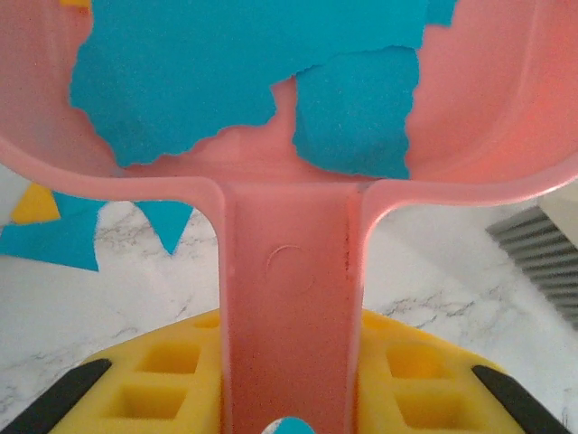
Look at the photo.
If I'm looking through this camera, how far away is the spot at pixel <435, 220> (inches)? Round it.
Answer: 13 inches
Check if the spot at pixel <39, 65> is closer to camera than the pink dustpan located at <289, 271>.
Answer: no
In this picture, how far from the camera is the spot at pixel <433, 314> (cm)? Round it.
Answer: 30 centimetres
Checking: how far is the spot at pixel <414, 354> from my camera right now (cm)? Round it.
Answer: 6 centimetres
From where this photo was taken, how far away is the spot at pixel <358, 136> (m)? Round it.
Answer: 0.09 metres
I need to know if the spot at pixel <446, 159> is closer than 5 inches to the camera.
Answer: yes
